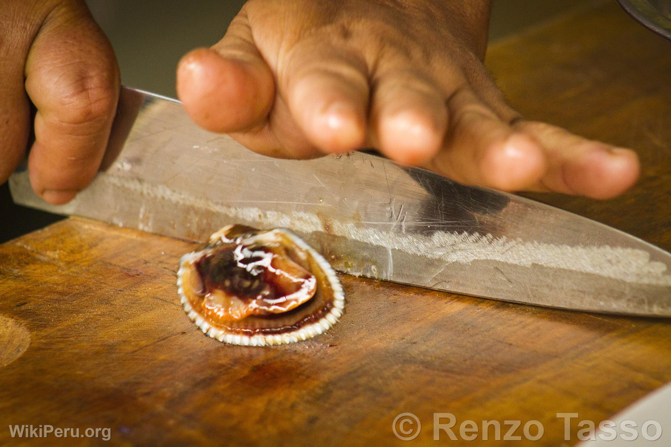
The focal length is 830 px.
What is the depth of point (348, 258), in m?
0.252
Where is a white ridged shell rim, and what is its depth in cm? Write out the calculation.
Position in the image: (276, 337)
Endpoints: (186, 314), (343, 298)
Span in pixels = √((343 − 186)² + (314 − 298)²) = 158 px
True span ≈ 4.3 cm
Distance = focal length × true span / span in pixels = 830 × 4.3 / 158 = 22.6 cm
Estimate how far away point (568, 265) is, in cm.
22.8
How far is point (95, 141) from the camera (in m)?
0.266
